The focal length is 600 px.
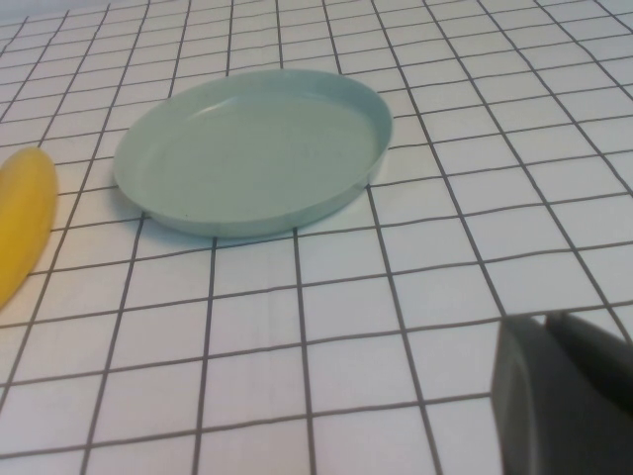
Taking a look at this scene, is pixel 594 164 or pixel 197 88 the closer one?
pixel 594 164

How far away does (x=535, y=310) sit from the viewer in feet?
0.964

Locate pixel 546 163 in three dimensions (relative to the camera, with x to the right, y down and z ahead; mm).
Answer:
(146, -54, 380)

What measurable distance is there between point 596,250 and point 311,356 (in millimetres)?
162

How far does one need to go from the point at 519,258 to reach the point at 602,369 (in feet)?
0.780

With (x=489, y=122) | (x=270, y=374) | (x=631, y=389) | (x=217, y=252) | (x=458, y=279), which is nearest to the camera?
(x=631, y=389)

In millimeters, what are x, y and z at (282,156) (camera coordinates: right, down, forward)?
(-22, -64, 411)

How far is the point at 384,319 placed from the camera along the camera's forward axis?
300 millimetres

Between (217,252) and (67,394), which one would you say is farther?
(217,252)

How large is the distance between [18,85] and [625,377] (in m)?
0.602

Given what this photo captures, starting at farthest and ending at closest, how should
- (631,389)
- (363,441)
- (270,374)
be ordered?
(270,374), (363,441), (631,389)

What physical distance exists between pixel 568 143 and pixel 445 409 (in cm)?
22.0

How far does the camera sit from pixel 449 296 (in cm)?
30.6

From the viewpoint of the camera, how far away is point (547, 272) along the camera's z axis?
31.1 cm

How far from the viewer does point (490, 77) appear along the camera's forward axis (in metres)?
0.470

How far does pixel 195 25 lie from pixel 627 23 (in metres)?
0.408

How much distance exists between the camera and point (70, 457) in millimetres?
264

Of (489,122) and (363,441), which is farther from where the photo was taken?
(489,122)

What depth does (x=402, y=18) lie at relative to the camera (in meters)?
0.576

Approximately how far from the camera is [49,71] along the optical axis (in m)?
0.581

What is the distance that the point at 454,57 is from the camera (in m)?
0.502

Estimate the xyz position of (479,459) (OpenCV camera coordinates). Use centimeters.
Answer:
(6.5, 8.3, 23.9)

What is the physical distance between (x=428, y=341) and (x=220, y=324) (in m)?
0.106
